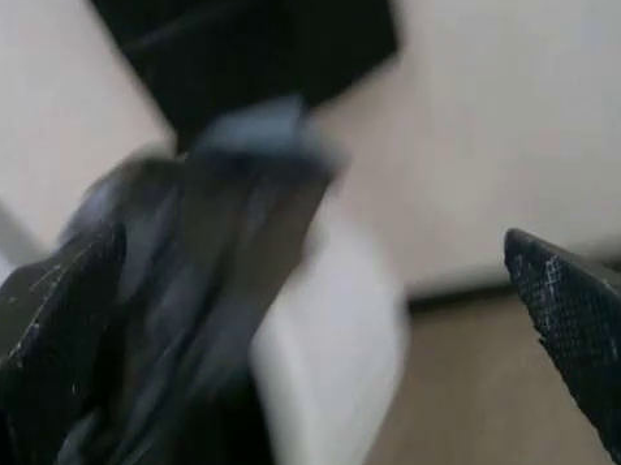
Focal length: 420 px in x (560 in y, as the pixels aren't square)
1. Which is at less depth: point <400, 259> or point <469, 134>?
point <469, 134>
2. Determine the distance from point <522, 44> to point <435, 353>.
~15.6 inches
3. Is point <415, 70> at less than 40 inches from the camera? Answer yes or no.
yes
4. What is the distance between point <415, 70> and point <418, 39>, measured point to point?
~1.2 inches
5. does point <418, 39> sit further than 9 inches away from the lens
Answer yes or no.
yes
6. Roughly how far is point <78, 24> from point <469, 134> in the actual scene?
~19.1 inches
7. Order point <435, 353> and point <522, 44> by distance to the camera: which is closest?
point <522, 44>
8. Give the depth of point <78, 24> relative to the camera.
~18.9 inches
